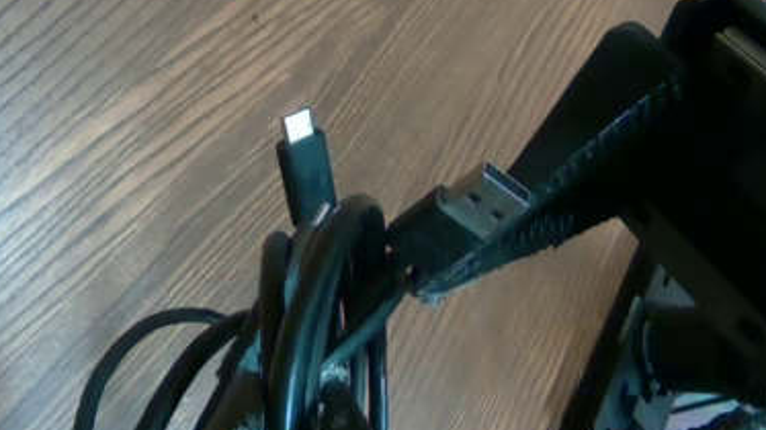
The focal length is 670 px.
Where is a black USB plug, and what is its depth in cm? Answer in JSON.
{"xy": [457, 216], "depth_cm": 14.8}
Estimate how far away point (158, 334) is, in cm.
32.7
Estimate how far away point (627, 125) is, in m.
0.151
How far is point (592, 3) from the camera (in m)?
0.601
